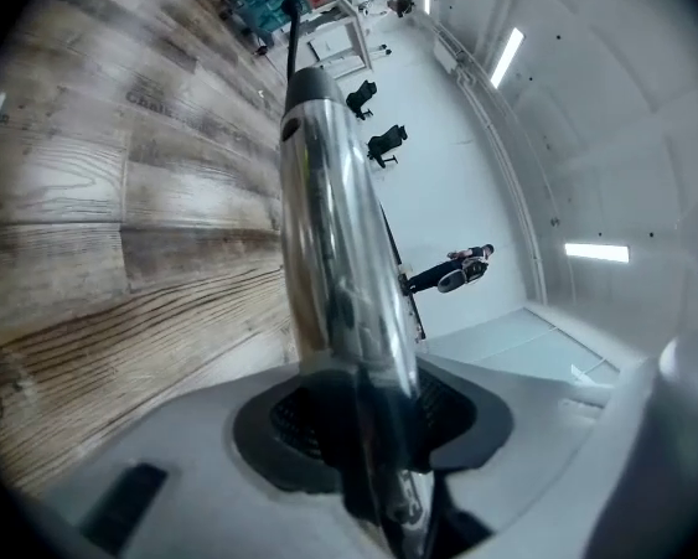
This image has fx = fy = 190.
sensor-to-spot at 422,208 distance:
11.3 feet
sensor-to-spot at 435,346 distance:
11.2 feet
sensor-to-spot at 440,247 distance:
11.4 feet
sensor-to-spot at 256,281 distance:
1.2 feet
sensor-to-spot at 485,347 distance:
8.7 feet
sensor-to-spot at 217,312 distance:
0.9 feet
